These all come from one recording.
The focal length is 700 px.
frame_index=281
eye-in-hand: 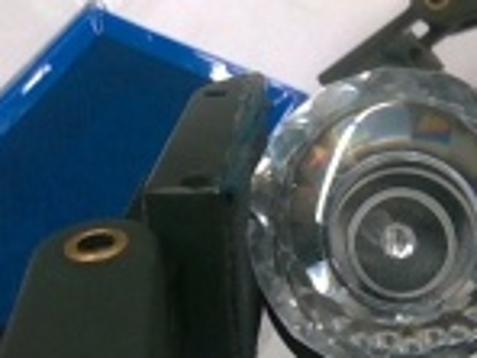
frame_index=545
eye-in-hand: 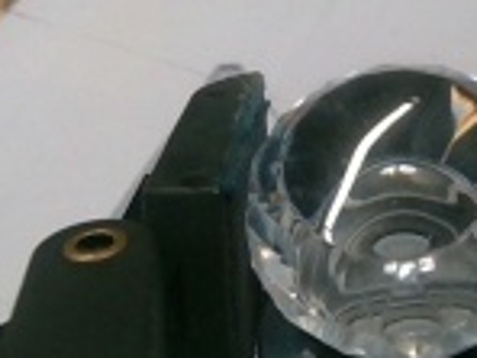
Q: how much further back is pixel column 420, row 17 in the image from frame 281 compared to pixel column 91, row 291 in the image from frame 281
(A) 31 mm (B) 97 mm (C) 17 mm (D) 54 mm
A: (D) 54 mm
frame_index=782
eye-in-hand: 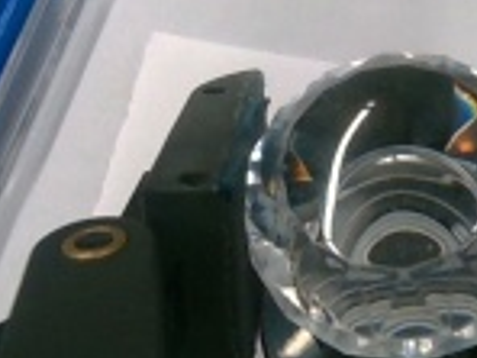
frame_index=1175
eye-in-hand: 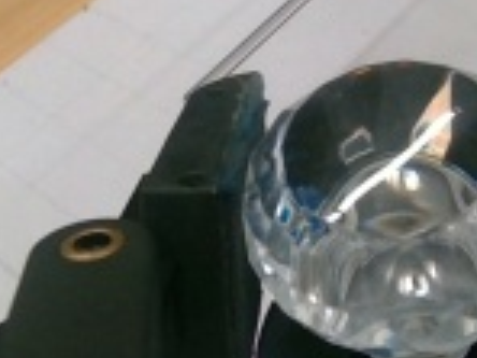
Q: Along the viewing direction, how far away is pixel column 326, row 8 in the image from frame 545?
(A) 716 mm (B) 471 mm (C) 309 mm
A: (C) 309 mm
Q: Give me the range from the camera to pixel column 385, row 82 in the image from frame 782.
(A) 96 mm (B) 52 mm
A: (A) 96 mm
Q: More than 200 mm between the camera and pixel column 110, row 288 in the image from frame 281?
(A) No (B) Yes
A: (A) No
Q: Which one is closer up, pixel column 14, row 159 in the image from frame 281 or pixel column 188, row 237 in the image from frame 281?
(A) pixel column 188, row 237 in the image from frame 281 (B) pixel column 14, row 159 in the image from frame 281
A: (A) pixel column 188, row 237 in the image from frame 281
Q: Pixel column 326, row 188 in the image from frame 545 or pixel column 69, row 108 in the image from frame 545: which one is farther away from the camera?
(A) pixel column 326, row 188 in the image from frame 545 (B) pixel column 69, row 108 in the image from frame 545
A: (B) pixel column 69, row 108 in the image from frame 545
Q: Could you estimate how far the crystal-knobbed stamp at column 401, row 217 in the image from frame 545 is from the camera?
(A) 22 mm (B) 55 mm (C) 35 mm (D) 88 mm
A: (D) 88 mm
